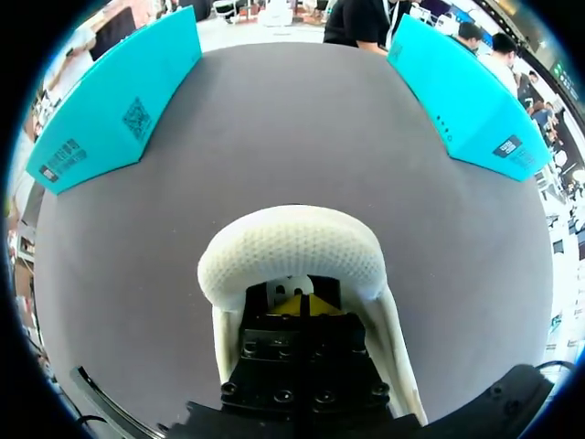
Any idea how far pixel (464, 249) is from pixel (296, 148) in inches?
It comes to 8.7 in.
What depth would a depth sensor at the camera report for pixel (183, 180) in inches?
It's 6.3 in away.
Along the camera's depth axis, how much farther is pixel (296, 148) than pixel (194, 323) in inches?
2.1 in more distance.
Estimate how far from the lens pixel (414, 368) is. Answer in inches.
About 4.9 in.
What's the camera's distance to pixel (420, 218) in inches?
Looks like 6.7 in.
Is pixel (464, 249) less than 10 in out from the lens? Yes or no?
yes
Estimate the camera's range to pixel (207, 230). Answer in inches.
5.8 in or so.
